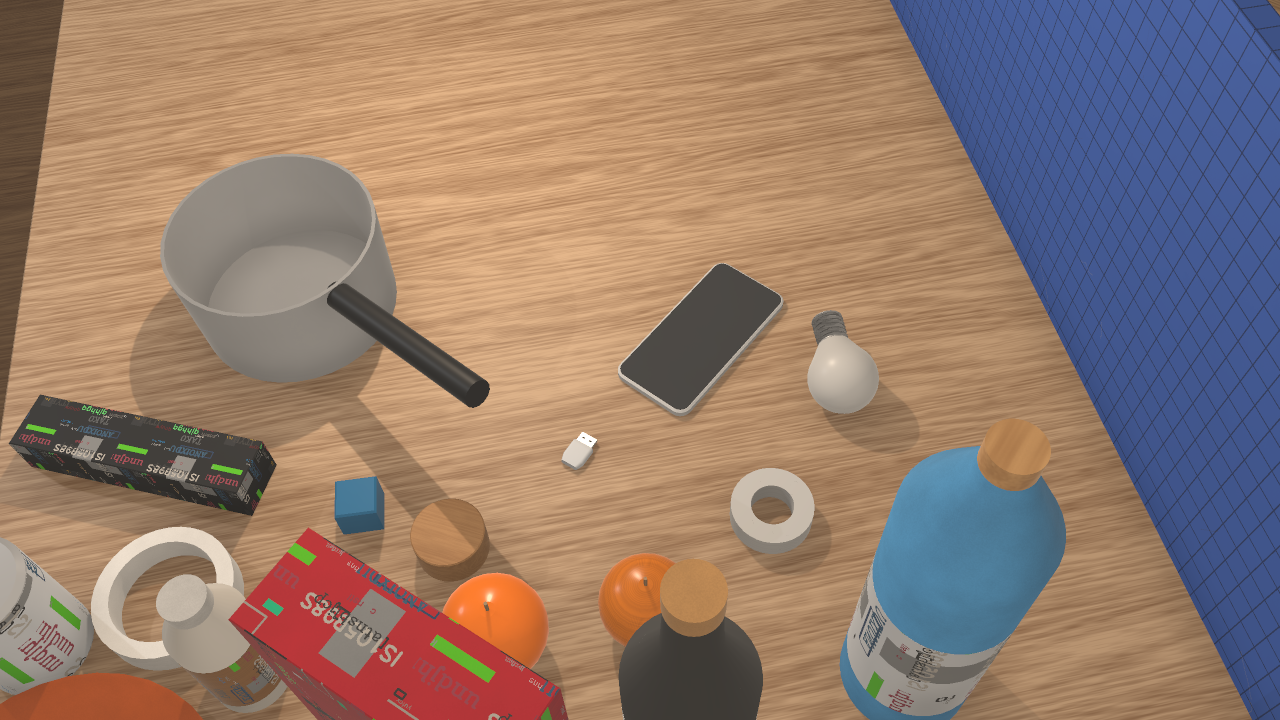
From the lens, the box at (145,454) is about 84 cm away.
Between the cylinder at (450,539) and the spot at pixel (254,238), the one that comes first in depth is the cylinder at (450,539).
Looking at the spot at pixel (439,538) and the spot at pixel (967,254), the camera sits closer to the spot at pixel (439,538).
Seen from the camera, the bulb at (840,367) lies at a depth of 85 cm.
